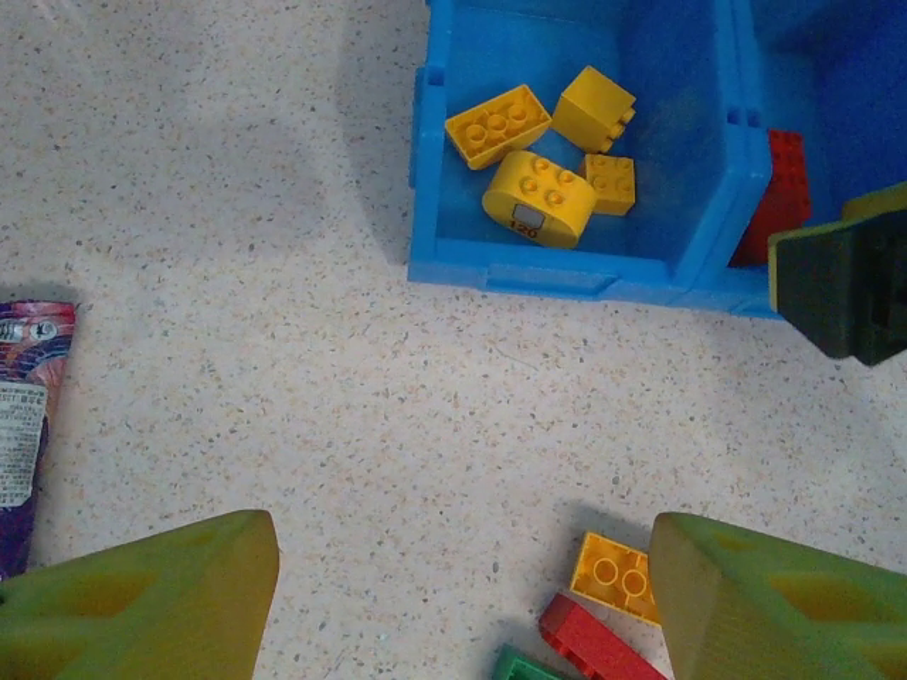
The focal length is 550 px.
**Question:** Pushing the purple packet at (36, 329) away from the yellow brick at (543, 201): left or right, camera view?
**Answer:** Left.

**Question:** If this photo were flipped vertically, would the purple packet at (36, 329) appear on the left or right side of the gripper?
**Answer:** Left.

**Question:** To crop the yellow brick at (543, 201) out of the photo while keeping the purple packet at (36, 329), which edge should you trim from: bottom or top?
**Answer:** Top.

